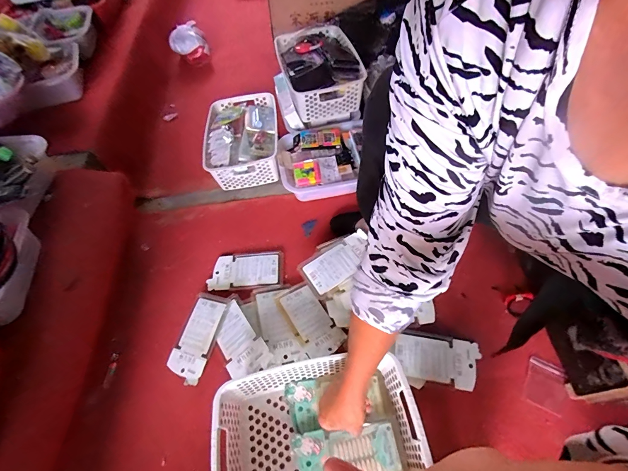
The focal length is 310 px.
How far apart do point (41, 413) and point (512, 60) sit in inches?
30.94

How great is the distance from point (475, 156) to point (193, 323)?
592 mm

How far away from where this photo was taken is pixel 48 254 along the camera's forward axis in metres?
0.58

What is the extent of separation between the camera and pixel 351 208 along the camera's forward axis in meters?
0.75

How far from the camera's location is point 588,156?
0.18 m

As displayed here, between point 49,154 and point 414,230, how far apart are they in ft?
2.61

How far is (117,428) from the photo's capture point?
55.3 cm

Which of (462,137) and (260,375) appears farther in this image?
(260,375)

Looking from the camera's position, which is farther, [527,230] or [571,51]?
[527,230]

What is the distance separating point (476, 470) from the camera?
13.2cm

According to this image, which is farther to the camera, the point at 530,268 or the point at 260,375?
the point at 530,268

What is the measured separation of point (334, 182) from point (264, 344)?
0.40m

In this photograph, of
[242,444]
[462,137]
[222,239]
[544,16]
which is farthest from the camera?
[222,239]

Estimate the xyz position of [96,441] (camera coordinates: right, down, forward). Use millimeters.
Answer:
(-373, 352, 532)

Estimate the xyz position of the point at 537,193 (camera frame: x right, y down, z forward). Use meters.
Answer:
(0.154, -0.029, 0.214)

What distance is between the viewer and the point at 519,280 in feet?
2.10

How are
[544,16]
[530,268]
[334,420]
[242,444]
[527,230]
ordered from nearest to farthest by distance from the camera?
[544,16], [527,230], [334,420], [242,444], [530,268]

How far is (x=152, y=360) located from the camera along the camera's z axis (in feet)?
2.08

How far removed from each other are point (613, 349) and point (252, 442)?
21.23 inches

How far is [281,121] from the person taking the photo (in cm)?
85.3

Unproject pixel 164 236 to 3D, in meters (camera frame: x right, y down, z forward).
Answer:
(-0.364, 0.003, 0.757)

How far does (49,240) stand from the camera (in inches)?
22.61

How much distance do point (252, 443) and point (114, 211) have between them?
0.56m
